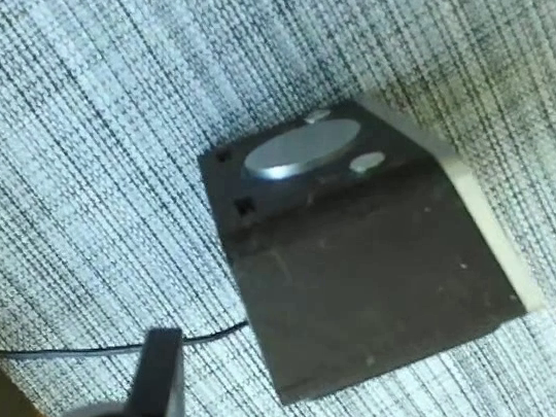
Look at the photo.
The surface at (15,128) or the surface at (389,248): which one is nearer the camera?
Comparing the surface at (15,128) and the surface at (389,248), the smaller distance from the camera belongs to the surface at (389,248).
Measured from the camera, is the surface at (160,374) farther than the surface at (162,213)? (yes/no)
no
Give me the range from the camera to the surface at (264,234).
Measured from the camera, the surface at (264,234) is 202 millimetres away.
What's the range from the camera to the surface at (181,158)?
The camera depth at the surface at (181,158) is 292 millimetres.
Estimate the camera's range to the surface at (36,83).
The surface at (36,83) lies at roughly 273 millimetres from the camera.
